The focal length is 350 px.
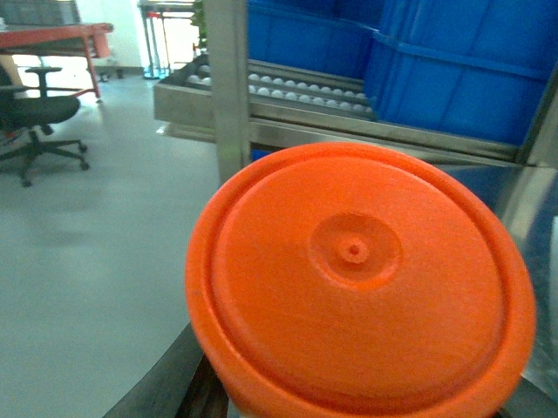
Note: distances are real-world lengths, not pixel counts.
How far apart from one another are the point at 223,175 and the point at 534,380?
1.951ft

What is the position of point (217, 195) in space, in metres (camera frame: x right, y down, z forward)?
(-0.013, -0.004, 0.067)

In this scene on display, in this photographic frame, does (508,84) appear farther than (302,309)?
Yes

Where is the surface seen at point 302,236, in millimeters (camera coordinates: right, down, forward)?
(3, 4, 65)

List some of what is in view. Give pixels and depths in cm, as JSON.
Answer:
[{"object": "capacitor", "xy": [357, 279], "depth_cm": 6.4}]

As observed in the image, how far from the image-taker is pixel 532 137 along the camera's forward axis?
687 mm

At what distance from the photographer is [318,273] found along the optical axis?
0.212 feet

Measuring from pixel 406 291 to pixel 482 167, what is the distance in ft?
2.484

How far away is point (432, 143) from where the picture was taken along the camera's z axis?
2.410 ft

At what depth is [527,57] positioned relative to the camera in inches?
26.43

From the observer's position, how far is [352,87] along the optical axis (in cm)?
108.9

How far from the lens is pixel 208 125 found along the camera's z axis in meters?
0.723

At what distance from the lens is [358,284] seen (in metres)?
0.064

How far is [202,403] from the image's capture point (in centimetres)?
6.9

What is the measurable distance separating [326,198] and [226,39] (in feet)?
2.031

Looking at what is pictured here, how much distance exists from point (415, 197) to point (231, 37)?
620 mm

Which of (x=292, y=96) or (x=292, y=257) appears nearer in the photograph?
(x=292, y=257)

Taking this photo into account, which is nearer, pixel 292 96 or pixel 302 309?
pixel 302 309
